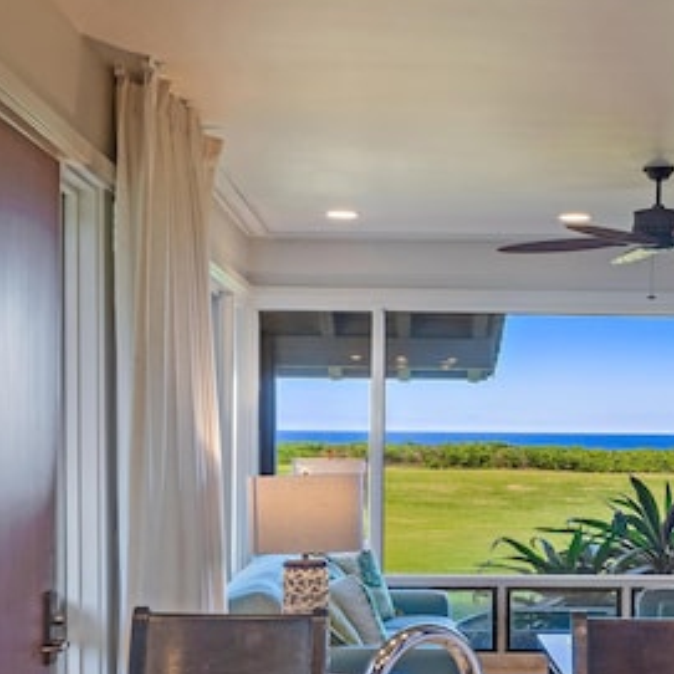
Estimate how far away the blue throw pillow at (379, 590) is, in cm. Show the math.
Edge pixels: (360, 550), (390, 620)
Real size ≈ 38.9 cm
Apparent size = sqrt((390 - 360)^2 + (620 - 550)^2) = 76 px
Focal length ≈ 1200 px
Distance from the camera = focal length * real size / apparent size = 1200 * 38.9 / 76 = 614.2 cm
